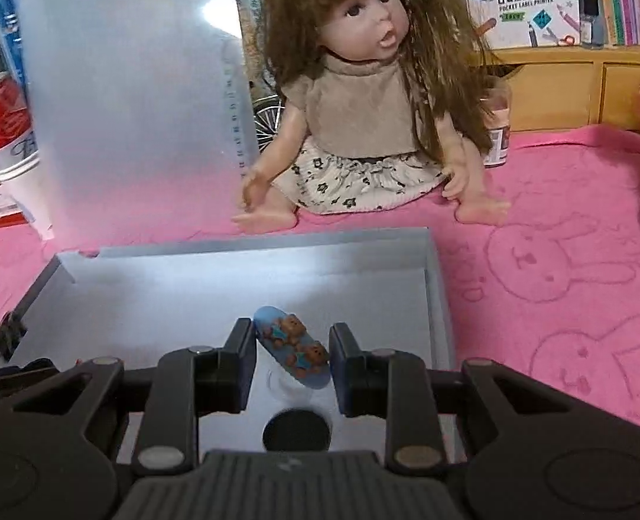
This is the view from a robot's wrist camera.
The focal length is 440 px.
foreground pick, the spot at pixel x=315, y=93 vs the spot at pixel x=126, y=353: the spot at pixel x=126, y=353
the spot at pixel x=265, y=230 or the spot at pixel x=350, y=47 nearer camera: the spot at pixel x=350, y=47
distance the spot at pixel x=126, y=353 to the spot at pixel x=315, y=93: 23.9cm
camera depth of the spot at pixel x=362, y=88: 31.2cm
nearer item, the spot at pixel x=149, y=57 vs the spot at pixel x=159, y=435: the spot at pixel x=159, y=435
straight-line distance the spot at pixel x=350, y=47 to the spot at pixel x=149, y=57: 18.9cm
